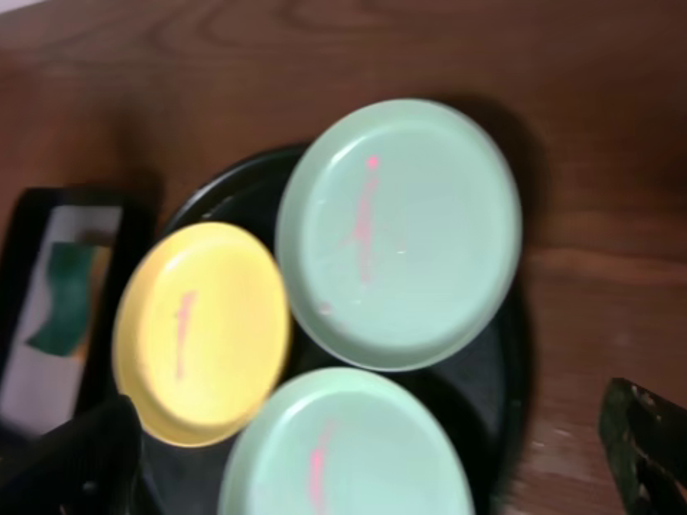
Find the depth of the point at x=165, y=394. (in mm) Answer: 417 millimeters
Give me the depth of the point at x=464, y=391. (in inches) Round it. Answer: 12 inches
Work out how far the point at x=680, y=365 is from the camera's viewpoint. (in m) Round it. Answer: 0.26 meters
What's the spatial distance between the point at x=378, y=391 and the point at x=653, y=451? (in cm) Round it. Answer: 25 centimeters
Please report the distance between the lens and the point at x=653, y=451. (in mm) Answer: 77 millimeters
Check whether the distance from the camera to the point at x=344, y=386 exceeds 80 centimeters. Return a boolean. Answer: false
